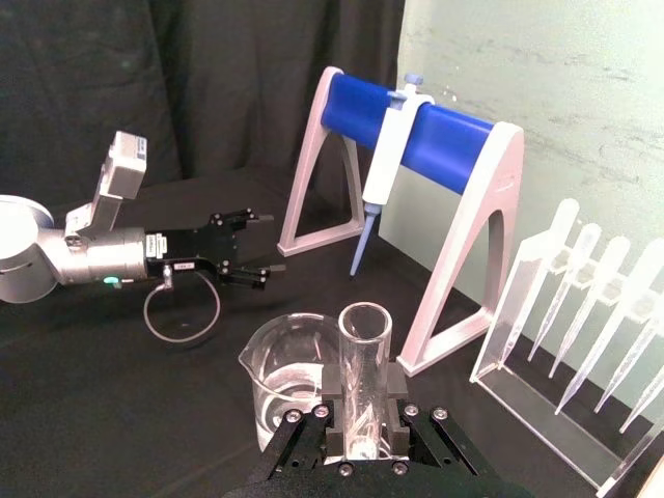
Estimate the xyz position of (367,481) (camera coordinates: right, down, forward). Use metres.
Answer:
(0.009, 0.054, 0.095)

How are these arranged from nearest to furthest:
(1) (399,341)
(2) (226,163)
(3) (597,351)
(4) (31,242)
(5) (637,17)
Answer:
1. (3) (597,351)
2. (4) (31,242)
3. (1) (399,341)
4. (5) (637,17)
5. (2) (226,163)

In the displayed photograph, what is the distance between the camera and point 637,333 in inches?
27.41

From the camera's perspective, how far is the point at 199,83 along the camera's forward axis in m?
0.78

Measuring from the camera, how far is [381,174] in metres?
0.44

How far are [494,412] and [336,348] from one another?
0.20 m

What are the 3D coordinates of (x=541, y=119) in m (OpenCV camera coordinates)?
(0.369, -0.229, 0.713)

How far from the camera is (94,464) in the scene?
0.36m

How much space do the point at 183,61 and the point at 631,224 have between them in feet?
2.69

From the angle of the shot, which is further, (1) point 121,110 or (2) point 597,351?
(1) point 121,110

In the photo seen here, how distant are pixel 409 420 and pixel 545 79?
73.3 centimetres

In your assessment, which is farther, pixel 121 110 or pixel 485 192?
pixel 121 110

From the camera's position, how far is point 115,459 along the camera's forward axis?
0.37 meters

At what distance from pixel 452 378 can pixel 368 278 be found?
0.660 ft

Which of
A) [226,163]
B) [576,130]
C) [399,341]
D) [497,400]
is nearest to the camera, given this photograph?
[497,400]

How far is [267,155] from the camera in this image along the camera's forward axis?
93.4cm

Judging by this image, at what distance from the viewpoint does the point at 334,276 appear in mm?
616

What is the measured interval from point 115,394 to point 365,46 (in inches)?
30.20

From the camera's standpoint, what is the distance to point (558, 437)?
409 mm

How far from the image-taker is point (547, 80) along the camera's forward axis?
684 mm

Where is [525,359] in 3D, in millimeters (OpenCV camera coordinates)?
(239, 135, 500)

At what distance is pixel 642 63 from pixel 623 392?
0.56 m
